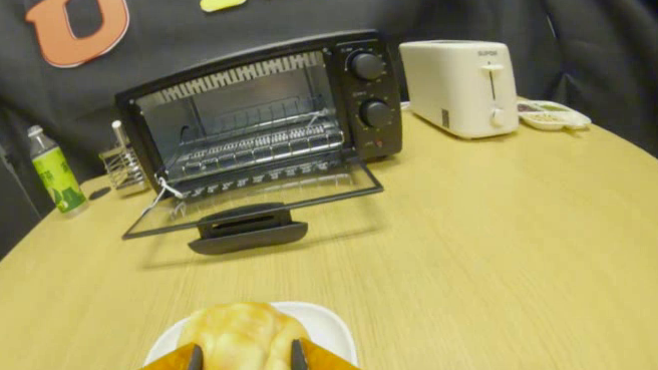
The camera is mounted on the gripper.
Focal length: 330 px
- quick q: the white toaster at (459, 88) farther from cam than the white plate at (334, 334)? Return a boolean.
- true
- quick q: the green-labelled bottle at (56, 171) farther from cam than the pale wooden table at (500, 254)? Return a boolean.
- true
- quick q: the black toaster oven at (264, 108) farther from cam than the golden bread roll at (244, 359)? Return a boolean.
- true
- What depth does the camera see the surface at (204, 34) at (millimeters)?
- 639 millimeters from the camera.
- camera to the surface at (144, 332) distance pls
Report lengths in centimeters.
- The surface at (144, 332) sits about 20.3 centimeters away.
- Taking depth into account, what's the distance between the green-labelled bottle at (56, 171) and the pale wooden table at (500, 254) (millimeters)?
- The distance is about 641 millimeters.
